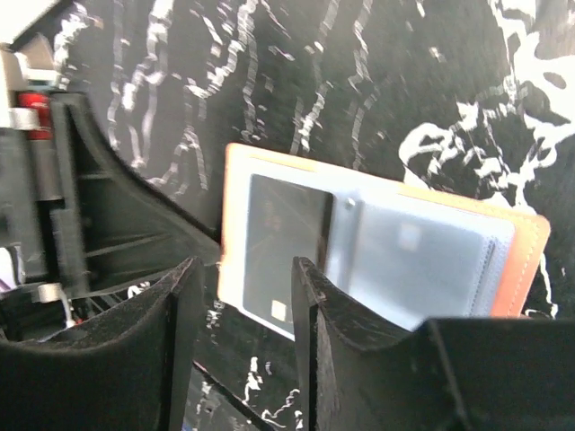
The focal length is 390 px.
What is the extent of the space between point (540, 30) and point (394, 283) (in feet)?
0.36

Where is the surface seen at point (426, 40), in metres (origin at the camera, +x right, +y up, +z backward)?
(0.055, 0.070, -0.159)

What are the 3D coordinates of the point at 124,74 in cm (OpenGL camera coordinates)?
(-12.0, 10.4, -27.9)

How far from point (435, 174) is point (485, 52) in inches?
1.92

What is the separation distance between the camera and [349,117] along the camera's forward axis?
18.4 centimetres

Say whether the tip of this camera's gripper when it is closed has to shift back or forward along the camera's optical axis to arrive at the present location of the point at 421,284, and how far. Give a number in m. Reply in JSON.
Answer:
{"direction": "forward", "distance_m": 0.021}

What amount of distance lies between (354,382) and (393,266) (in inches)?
5.01

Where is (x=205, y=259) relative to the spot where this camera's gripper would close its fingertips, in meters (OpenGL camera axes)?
(-0.036, -0.009, -0.097)

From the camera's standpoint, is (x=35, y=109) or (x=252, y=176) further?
(x=252, y=176)

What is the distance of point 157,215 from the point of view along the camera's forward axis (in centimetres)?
21.1

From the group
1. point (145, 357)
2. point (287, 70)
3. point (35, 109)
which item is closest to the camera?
point (145, 357)

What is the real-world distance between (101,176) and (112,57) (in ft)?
0.46

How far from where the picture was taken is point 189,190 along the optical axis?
0.26 metres

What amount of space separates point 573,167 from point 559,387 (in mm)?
137

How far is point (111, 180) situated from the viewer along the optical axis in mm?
192

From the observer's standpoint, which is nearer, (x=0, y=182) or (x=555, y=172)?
(x=555, y=172)

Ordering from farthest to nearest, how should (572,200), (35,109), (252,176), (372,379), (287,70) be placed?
(252,176)
(287,70)
(35,109)
(572,200)
(372,379)

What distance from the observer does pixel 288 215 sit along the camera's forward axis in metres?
0.21

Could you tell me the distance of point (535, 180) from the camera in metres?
0.15

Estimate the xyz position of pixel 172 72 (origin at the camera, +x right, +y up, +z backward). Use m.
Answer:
(-0.074, 0.093, -0.248)

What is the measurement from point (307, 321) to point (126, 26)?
0.845ft

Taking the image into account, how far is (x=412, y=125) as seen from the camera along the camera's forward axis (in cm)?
16.9

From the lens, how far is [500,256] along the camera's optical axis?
0.15 m

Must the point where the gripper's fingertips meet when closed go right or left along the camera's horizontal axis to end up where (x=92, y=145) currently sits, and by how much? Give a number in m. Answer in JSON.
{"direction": "left", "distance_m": 0.077}

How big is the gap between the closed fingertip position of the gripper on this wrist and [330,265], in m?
0.06

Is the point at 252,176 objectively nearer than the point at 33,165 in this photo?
No

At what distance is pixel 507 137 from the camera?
0.491ft
